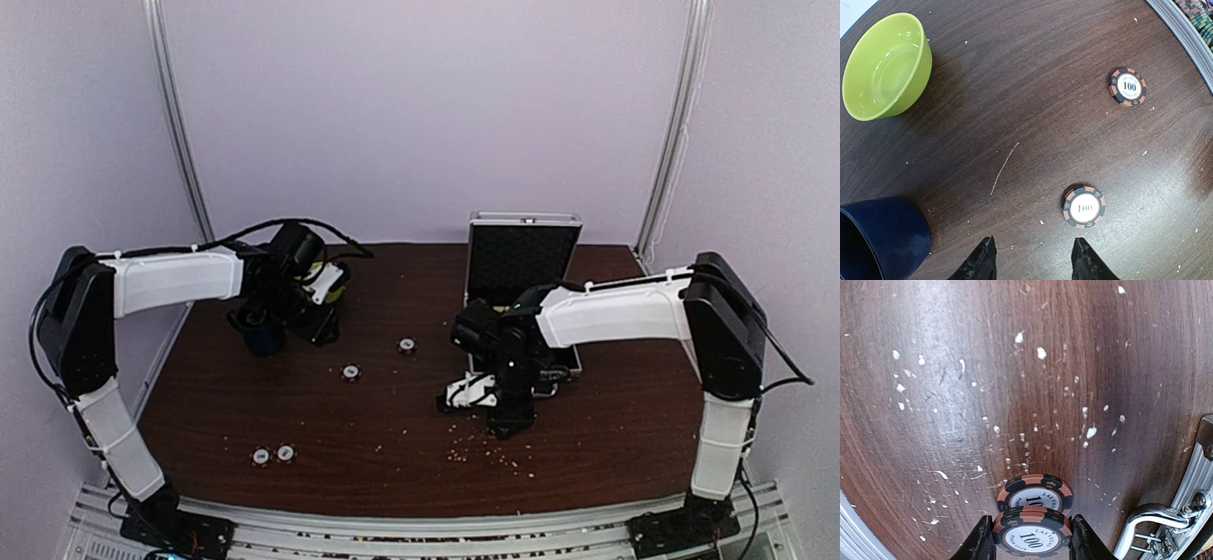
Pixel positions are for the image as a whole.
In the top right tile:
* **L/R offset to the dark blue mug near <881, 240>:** left: 11.2 centimeters
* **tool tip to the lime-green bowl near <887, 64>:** 23.9 centimeters
